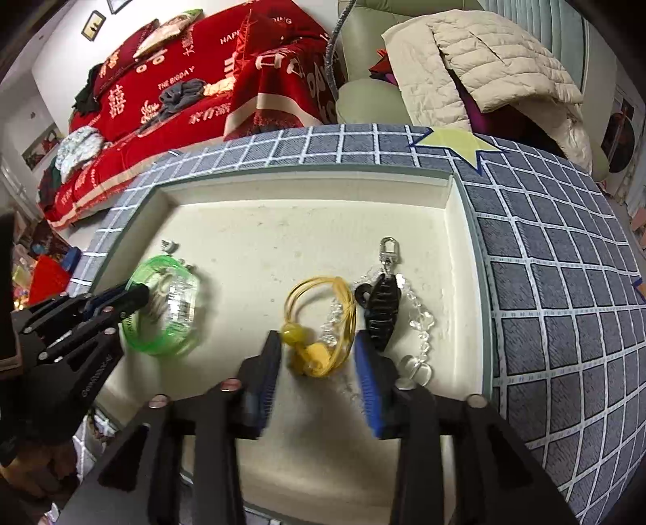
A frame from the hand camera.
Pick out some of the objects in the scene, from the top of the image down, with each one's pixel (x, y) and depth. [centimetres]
- dark gray garment: [178, 96], 86.4 cm
- white shallow box: [249, 239], 18.7 cm
- black keychain: [380, 300], 12.7 cm
- yellow cord bracelet: [317, 359], 12.3 cm
- clear bead bracelet: [417, 367], 11.8 cm

